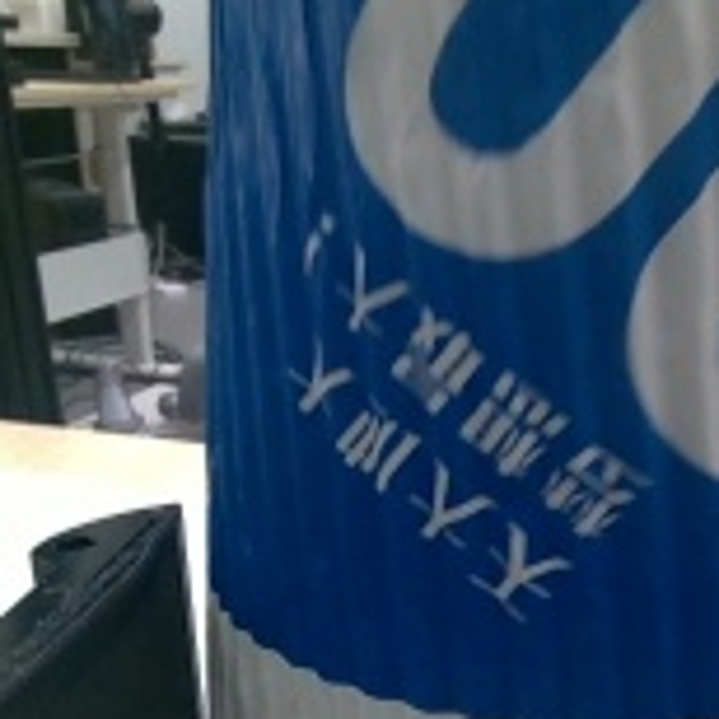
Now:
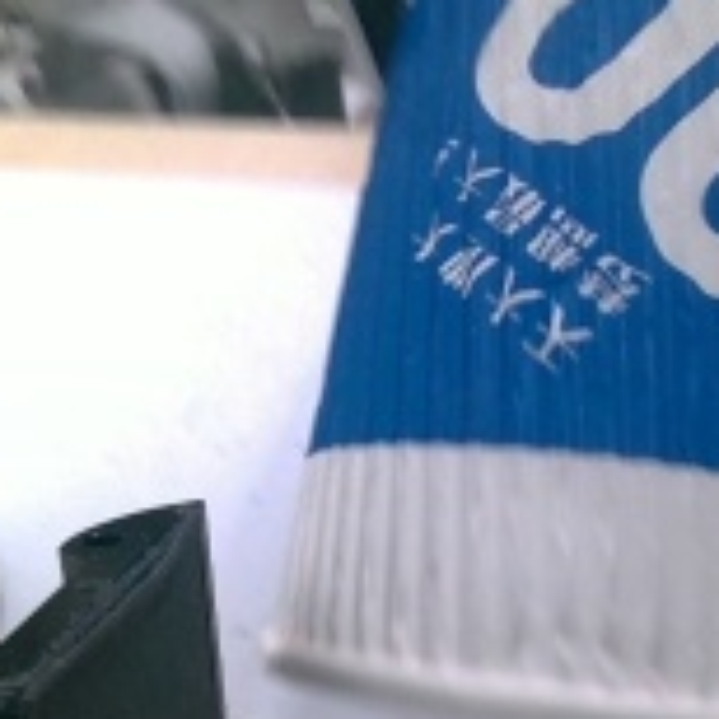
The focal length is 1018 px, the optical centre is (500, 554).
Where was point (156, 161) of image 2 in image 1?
hidden
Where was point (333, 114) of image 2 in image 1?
hidden
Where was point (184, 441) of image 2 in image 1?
out of view
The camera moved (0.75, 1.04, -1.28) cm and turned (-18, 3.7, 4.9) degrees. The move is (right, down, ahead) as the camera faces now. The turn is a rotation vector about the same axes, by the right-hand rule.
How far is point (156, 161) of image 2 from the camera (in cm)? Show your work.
Match in image 1: hidden, so can't triangulate
Depth ~ 49.8 cm
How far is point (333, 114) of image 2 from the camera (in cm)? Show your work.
Match in image 1: hidden, so can't triangulate
Depth ~ 188.1 cm
